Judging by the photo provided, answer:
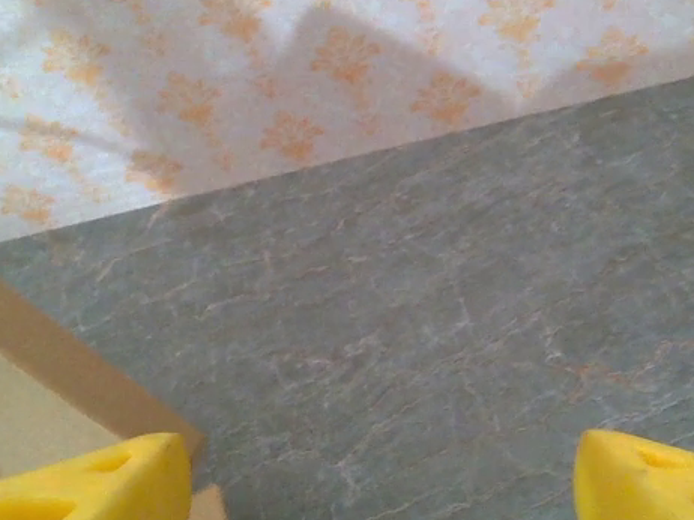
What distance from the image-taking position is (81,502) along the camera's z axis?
0.072 metres

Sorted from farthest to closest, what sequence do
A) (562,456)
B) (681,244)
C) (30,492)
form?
(681,244)
(562,456)
(30,492)

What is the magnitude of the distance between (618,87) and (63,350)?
1.533ft

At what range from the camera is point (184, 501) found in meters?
0.095

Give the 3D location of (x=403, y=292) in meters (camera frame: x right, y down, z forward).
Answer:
(0.041, 0.023, 0.425)

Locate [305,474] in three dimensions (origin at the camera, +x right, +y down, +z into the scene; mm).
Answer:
(-24, 128, 357)

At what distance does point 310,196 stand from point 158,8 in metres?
0.195

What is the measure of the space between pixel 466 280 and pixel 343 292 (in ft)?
0.304

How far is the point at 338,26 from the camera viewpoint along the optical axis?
461 mm

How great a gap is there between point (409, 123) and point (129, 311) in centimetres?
29.2

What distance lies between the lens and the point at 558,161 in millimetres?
465

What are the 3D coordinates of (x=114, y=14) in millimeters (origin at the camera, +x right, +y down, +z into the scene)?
(-182, -193, 460)

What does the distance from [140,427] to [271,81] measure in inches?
12.90

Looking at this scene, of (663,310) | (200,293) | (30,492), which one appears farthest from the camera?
(200,293)

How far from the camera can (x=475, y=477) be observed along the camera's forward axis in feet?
1.062

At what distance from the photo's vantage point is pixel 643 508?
7.0cm

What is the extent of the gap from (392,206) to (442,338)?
0.141 metres

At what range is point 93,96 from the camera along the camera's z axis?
0.514 metres

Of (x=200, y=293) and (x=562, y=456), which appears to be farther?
(x=200, y=293)

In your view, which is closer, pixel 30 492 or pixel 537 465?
pixel 30 492

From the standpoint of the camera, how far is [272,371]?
0.416m

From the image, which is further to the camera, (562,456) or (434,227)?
(434,227)

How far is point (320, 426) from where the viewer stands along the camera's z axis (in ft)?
1.234
